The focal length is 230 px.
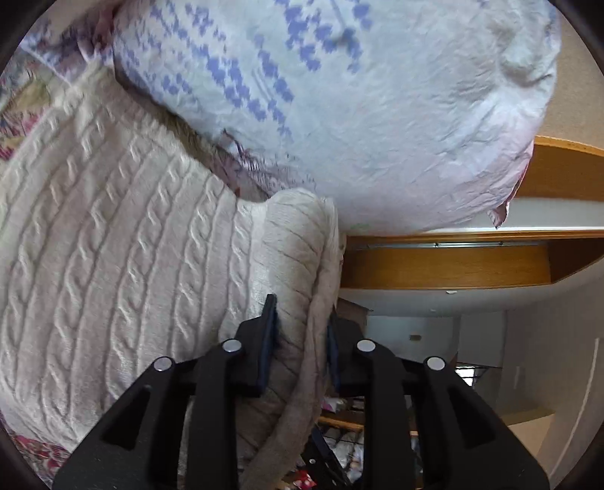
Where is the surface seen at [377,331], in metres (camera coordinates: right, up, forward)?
(1.424, -1.587, 3.942)

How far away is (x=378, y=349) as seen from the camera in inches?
2.78

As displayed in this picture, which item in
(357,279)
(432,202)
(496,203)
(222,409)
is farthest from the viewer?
(357,279)

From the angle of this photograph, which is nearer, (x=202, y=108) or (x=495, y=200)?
(x=202, y=108)

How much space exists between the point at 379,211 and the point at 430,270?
4.690 ft

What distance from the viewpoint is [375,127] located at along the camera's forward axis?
0.374 ft

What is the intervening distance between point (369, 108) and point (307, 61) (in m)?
0.041

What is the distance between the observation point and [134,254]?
9.4cm

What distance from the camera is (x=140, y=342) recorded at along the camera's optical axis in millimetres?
82

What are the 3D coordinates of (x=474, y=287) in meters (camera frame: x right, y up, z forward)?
(1.095, -0.261, 1.151)

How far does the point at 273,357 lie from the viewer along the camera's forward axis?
0.087 m

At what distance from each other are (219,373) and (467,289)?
159.2 centimetres

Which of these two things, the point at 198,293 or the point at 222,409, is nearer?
the point at 222,409

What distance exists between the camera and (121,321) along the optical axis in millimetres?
80

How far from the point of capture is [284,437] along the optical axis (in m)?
0.068

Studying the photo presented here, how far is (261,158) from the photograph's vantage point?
15.0 centimetres

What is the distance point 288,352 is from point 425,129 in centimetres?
14.1

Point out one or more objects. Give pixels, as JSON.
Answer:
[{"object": "cream cable-knit sweater", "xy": [113, 245]}]
